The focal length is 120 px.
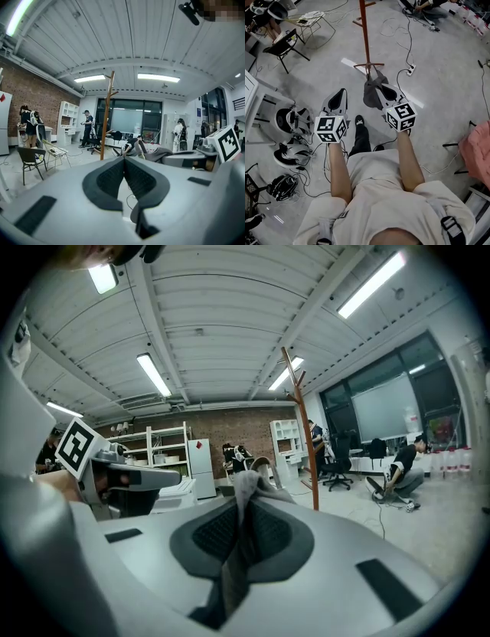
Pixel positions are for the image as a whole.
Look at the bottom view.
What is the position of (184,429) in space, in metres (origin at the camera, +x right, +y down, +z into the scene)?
(-1.415, -0.228, 2.463)

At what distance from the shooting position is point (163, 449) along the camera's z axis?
2703 mm

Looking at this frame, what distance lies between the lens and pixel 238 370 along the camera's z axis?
2257 millimetres

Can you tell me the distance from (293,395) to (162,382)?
12.239ft

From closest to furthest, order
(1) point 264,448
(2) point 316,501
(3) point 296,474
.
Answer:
(2) point 316,501 < (3) point 296,474 < (1) point 264,448

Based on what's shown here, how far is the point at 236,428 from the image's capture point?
3.391 metres

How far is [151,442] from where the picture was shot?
2.731 meters

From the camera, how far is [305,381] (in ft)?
9.621

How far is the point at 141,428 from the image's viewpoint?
2.756 meters

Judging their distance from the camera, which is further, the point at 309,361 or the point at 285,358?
the point at 309,361

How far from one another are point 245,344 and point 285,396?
2.699 m

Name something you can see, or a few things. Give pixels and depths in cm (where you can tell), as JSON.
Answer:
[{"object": "coat rack", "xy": [307, 436], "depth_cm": 54.9}, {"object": "grey cap", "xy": [244, 483]}]

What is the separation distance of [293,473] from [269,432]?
1422mm

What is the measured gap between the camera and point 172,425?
2.980 metres

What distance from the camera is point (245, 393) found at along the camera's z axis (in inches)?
131.75

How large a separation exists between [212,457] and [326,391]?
12.720ft

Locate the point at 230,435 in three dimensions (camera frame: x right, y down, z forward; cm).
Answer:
(-43.5, -11.1, 332.6)
